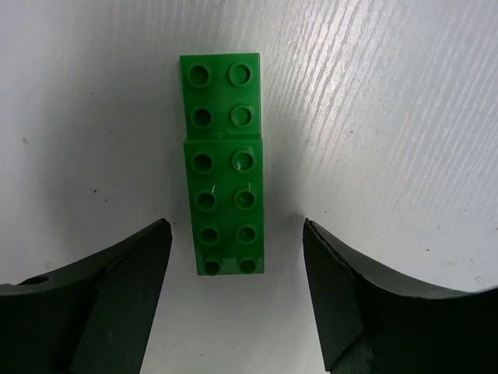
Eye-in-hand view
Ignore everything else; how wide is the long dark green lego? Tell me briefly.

Probably around 3.0 cm.

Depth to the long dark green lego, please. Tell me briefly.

Approximately 11.9 cm.

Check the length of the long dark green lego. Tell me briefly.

That's around 9.3 cm.

